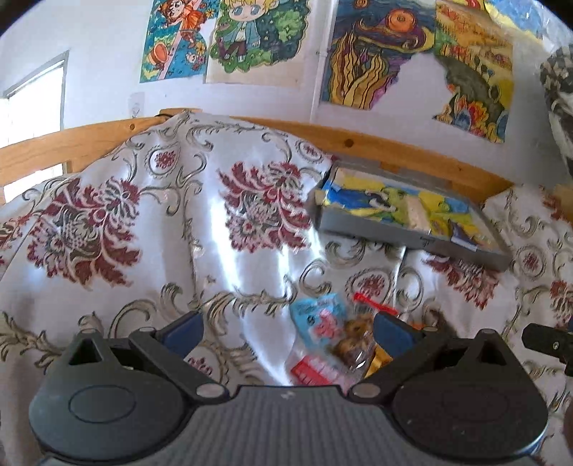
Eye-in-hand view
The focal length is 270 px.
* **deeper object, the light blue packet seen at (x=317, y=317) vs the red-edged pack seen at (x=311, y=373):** The light blue packet
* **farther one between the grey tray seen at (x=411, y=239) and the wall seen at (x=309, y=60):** The wall
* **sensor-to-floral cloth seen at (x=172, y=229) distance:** 32 centimeters
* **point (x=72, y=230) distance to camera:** 22 centimeters
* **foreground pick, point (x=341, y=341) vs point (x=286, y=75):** Point (x=341, y=341)
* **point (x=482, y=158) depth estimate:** 56 centimeters
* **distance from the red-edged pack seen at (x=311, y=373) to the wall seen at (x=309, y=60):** 67 centimeters
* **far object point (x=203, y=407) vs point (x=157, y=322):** Point (x=157, y=322)
